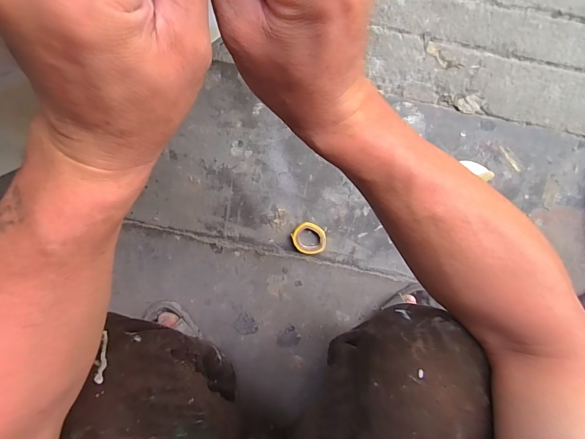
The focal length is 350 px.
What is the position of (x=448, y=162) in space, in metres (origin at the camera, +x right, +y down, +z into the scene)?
(0.099, -0.036, 0.223)

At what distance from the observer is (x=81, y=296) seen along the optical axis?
0.199m

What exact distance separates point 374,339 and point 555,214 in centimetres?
49.8

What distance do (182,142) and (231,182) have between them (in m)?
0.102

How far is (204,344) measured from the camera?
0.541 metres

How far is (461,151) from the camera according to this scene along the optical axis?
57.1 centimetres

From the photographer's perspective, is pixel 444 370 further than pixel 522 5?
No

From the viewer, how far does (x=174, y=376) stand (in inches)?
13.36

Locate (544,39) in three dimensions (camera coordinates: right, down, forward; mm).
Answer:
(387, -276, 538)

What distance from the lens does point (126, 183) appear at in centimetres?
17.8

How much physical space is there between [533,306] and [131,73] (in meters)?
0.256

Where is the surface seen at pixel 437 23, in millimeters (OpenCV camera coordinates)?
(226, -305, 547)

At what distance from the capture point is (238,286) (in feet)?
2.048

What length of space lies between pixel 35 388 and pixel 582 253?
2.481 feet

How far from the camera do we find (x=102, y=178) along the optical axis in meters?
0.170

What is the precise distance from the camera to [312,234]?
23.63 inches

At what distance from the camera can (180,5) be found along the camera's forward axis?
142mm

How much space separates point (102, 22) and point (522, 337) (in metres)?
0.286

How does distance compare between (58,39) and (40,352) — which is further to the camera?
(40,352)

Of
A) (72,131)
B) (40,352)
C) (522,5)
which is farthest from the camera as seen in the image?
(522,5)

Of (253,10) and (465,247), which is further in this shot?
(465,247)

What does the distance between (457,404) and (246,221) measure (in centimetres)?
42.7

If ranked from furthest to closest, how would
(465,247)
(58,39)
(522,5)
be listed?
(522,5) → (465,247) → (58,39)
